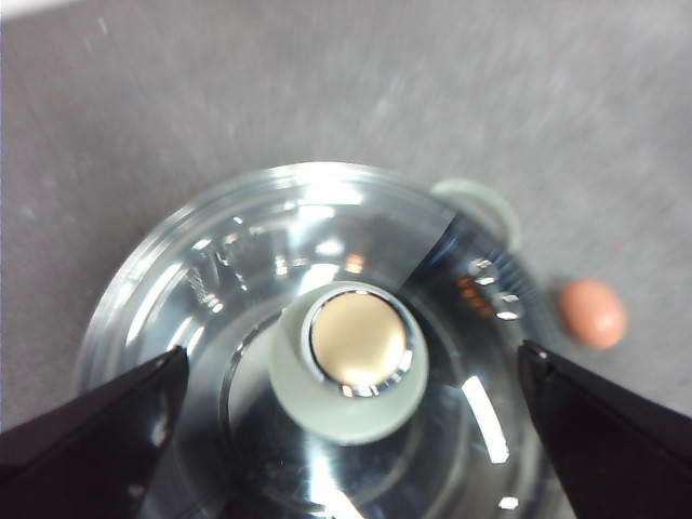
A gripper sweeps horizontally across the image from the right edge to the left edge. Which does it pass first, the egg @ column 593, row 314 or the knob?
the egg

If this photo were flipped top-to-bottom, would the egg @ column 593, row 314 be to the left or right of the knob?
right

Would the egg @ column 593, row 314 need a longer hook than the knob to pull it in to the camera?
yes

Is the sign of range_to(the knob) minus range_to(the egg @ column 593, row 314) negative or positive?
negative

